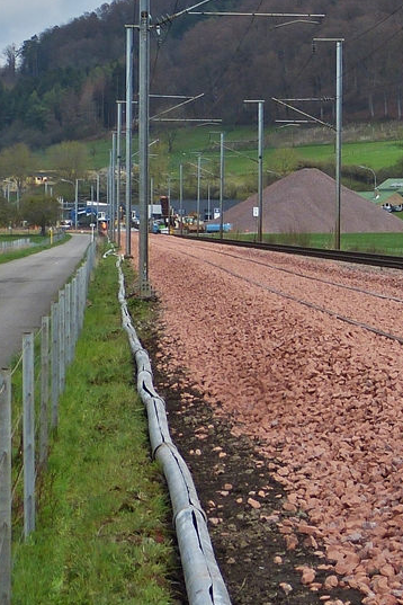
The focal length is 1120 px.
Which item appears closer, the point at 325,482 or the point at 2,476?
the point at 2,476

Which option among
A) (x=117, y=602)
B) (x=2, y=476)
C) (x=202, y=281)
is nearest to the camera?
(x=2, y=476)

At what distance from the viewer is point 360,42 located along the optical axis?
64.7 m

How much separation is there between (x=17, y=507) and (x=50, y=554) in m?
0.53

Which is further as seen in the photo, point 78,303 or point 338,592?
point 78,303

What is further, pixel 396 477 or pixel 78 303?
pixel 78 303

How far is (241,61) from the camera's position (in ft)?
195

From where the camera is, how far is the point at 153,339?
18423 millimetres

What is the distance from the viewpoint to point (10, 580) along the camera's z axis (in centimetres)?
481

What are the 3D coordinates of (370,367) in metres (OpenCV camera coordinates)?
(1.81, 0.70, 11.89)

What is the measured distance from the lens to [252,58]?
60.5 m

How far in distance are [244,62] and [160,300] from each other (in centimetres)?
3711

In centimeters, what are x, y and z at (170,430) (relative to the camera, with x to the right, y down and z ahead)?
(-30, 123, 1066)

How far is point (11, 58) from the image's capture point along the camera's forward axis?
4245 mm

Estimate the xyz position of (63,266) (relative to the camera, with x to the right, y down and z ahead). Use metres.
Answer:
(-4.12, -1.08, 33.42)

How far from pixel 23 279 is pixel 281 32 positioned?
1424 inches

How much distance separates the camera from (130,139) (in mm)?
43981

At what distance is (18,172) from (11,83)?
437 cm

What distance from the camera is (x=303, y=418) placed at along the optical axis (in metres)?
10.5

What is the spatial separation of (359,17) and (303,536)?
164ft

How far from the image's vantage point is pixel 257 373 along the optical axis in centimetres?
1290

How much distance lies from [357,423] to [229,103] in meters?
61.0

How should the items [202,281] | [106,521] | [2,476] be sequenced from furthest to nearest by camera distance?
[202,281], [106,521], [2,476]
